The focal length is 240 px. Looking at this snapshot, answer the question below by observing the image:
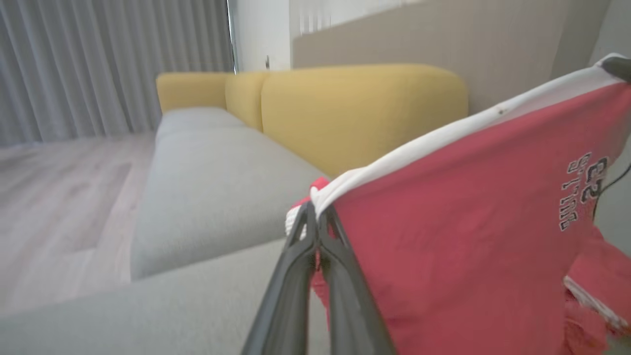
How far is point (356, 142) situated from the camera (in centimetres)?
72.0

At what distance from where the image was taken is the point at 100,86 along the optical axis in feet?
8.87

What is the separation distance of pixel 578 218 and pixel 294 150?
3.373 feet

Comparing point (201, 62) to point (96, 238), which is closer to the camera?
point (96, 238)

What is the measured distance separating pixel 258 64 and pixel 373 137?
215.9 cm

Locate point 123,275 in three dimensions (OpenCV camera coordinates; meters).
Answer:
(-0.693, 0.317, 0.844)

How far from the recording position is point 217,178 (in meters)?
0.70

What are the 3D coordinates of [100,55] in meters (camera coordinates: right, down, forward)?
(-2.449, -1.512, 2.608)

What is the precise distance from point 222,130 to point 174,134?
0.860 ft

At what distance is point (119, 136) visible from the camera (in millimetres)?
2833

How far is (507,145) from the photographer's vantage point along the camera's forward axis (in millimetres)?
133

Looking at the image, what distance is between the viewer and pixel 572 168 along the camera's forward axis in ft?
0.52

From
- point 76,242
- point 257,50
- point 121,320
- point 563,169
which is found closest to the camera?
point 563,169

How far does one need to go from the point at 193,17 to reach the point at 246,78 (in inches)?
81.21

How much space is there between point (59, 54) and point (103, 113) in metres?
0.70

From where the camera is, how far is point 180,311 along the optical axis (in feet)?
0.97

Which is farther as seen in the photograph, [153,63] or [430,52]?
[153,63]

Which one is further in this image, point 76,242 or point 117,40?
point 117,40

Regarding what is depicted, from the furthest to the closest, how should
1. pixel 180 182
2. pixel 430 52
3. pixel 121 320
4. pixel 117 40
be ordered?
1. pixel 117 40
2. pixel 430 52
3. pixel 180 182
4. pixel 121 320

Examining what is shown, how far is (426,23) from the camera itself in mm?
789

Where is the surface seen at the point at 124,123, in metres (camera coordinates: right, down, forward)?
(-2.404, -0.823, 2.946)

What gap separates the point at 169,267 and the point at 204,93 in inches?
95.57

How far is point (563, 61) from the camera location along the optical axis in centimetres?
53.5
